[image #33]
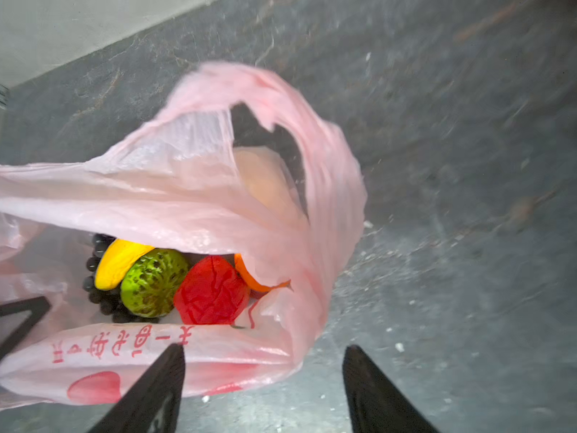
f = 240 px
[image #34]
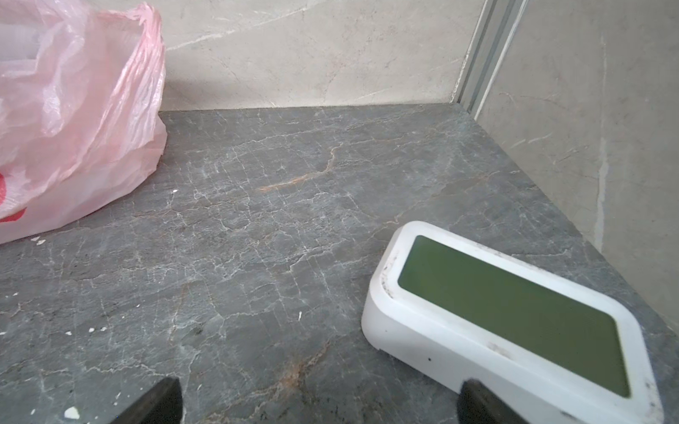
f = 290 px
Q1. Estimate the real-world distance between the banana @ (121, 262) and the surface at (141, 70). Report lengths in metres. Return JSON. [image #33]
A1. {"result_m": 0.318}

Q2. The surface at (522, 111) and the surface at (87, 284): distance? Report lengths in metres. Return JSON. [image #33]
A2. {"result_m": 0.471}

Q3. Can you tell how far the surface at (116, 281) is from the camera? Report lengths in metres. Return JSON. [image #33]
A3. {"result_m": 0.233}

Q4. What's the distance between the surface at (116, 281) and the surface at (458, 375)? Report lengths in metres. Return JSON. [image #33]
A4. {"result_m": 0.321}

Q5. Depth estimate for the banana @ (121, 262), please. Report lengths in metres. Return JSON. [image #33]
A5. {"result_m": 0.225}

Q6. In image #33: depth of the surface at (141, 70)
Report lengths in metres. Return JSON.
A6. {"result_m": 0.377}

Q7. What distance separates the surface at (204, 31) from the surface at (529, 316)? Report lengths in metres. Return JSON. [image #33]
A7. {"result_m": 0.482}

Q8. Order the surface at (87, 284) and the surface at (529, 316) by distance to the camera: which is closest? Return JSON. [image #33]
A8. {"result": "surface at (529, 316)"}

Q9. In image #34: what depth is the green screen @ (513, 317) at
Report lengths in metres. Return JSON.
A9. {"result_m": 0.153}

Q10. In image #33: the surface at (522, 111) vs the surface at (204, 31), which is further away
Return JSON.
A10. {"result": "surface at (204, 31)"}

